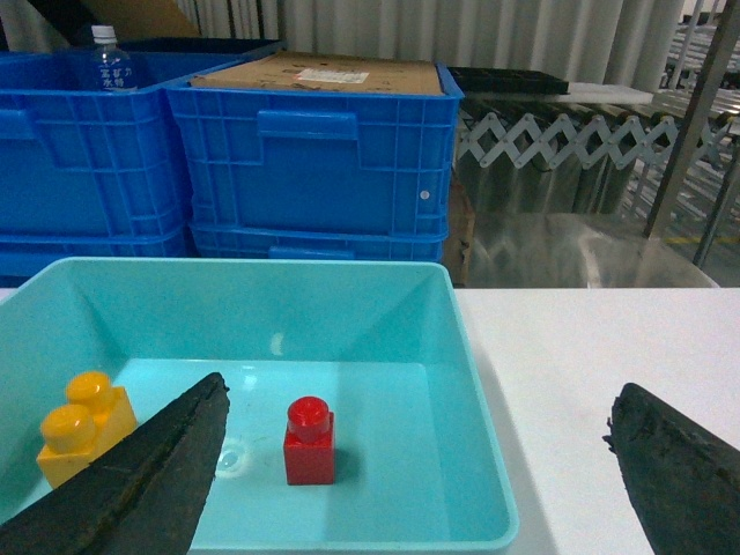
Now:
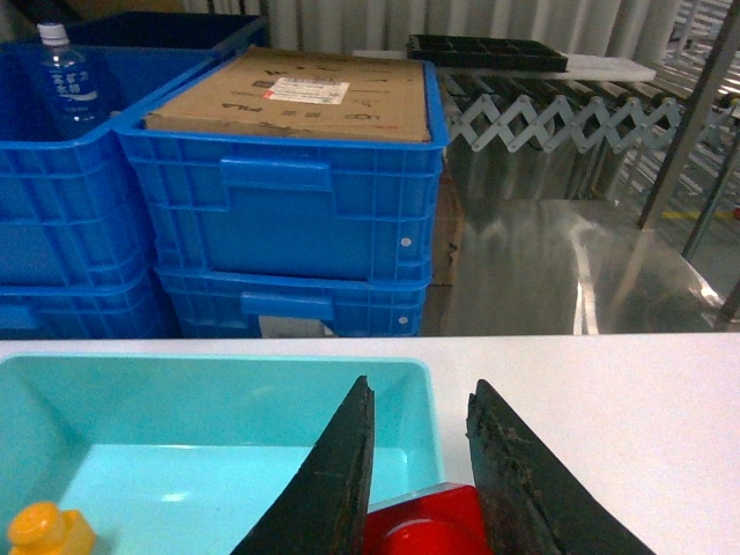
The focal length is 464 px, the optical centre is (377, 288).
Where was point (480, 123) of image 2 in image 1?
[487, 141]
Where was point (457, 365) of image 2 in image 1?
[475, 308]
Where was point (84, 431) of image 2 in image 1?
[124, 344]
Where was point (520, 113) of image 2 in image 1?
[525, 131]
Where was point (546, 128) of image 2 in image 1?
[550, 145]
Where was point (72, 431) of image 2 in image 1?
[113, 344]
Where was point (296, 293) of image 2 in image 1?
[321, 247]
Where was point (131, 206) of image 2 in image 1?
[172, 163]
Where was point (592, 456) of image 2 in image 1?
[610, 378]
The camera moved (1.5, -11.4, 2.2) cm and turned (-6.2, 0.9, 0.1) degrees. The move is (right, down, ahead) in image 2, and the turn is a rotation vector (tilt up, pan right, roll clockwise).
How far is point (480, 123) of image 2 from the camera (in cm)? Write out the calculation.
Match in image 1: (487, 141)
Lens distortion: small
Corrected for the turn = (487, 141) rotated by (6.2, -0.9, -0.1) degrees = (483, 84)
Disparity in y = 84 − 123 = -39 px
Pixels from centre = 84 − 288 = -204 px
Depth = (focal length × move down − pixels from centre × move ahead) / disparity = (464 × (-11.4) − (-204) × 2.2) / (-39) = (-5289.6 − (-448.8)) / (-39) = -4840.8 / (-39) = 124.1 cm
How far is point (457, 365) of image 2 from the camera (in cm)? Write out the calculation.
Match in image 1: (475, 308)
Lens distortion: small
Corrected for the turn = (475, 308) rotated by (6.2, -0.9, -0.1) degrees = (468, 258)
Disparity in y = 258 − 365 = -107 px
Pixels from centre = 258 − 288 = -30 px
Depth = (focal length × move down − pixels from centre × move ahead) / disparity = (464 × (-11.4) − (-30) × 2.2) / (-107) = (-5289.6 − (-66)) / (-107) = -5223.6 / (-107) = 48.8 cm
